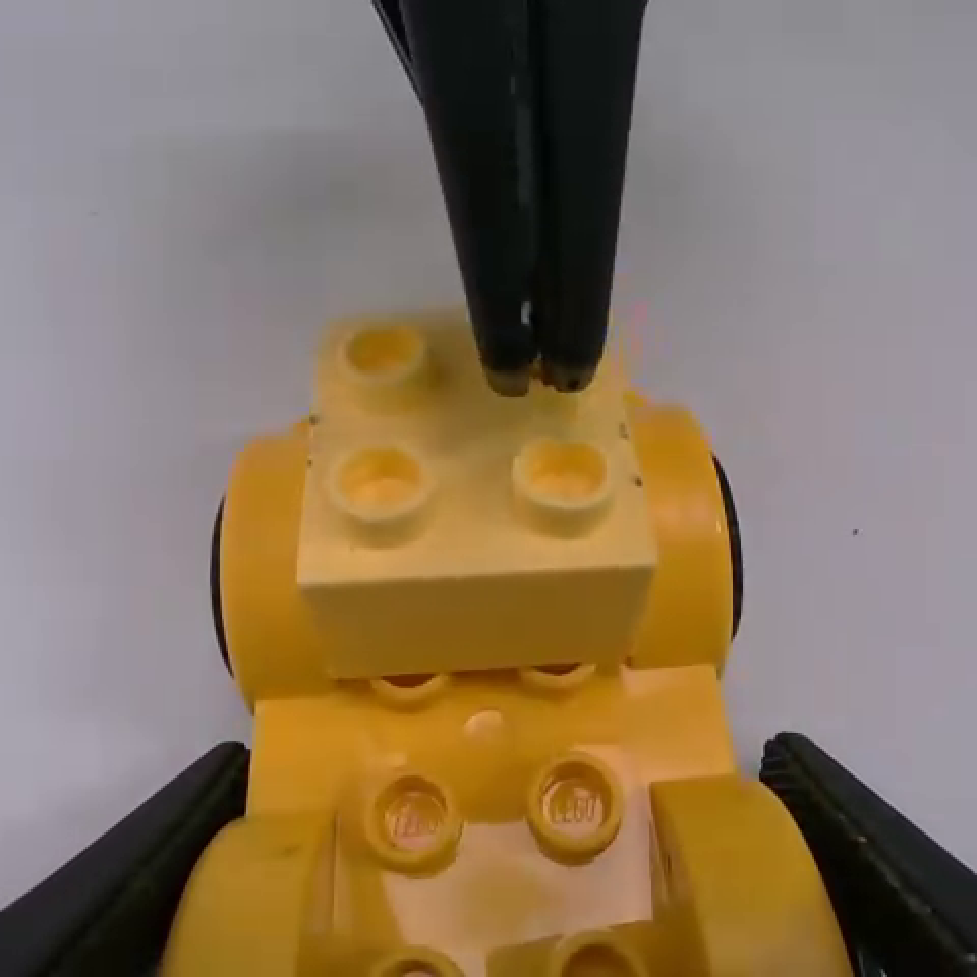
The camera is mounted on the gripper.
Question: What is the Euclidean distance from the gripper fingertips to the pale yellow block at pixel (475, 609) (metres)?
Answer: approximately 0.033m

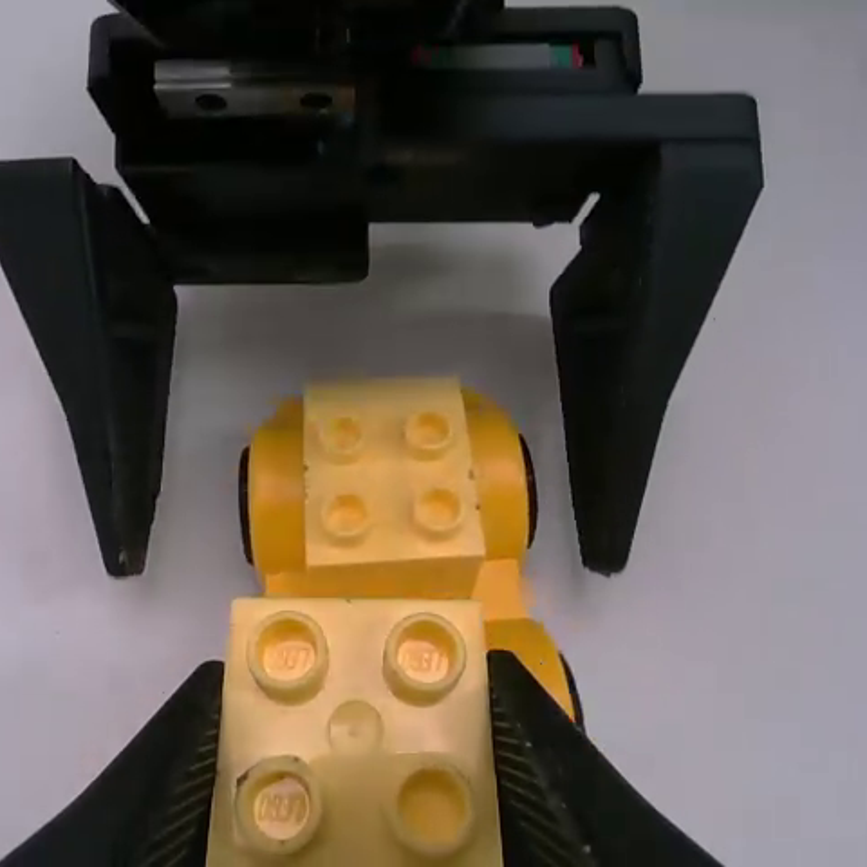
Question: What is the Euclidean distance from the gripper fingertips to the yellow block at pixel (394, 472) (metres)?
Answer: approximately 0.046m

